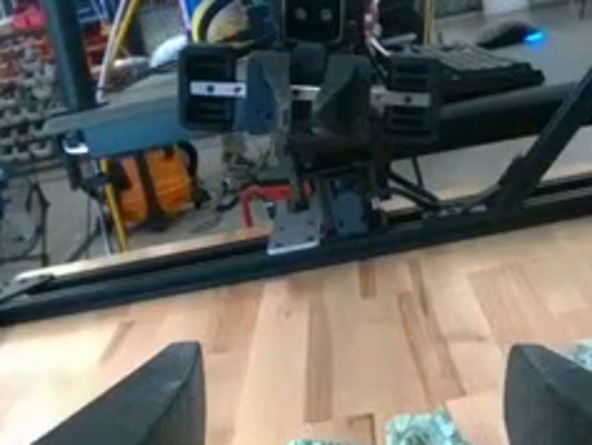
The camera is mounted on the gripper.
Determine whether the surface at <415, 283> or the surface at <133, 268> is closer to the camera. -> The surface at <415, 283> is nearer the lens.
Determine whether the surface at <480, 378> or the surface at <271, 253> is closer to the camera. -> The surface at <480, 378> is nearer the lens.
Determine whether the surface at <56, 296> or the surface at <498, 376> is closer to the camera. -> The surface at <498, 376> is nearer the lens.
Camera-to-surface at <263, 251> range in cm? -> About 64.2 cm.
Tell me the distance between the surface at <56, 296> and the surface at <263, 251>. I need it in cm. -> That's roughly 16.3 cm.
